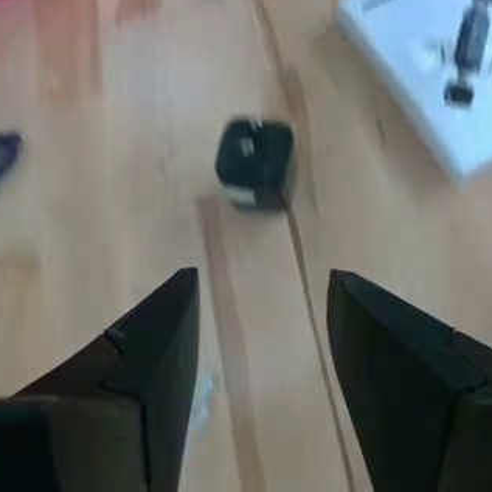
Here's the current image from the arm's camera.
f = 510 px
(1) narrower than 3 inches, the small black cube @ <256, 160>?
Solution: yes
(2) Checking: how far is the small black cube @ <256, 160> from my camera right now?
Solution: Its depth is about 0.220 meters.
